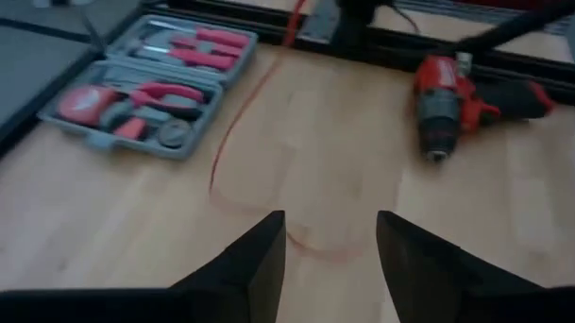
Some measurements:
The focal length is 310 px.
<question>Would the drill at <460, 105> survive a crop that discards the right half of the image?</question>
<answer>No.</answer>
<question>To tow the tool case at <133, 69> closer to the centre of the photo, which side of it should the rope be tied to, right or left?</question>
<answer>Right.</answer>
<question>In photo terms, if a rope tied to the tool case at <133, 69> is pulled rightwards, does the tool case at <133, 69> move toward the centre or away from the centre?</question>
<answer>Toward the centre.</answer>
<question>Would shoving the drill rightward bring it closer to the middle of the picture?</question>
<answer>No.</answer>
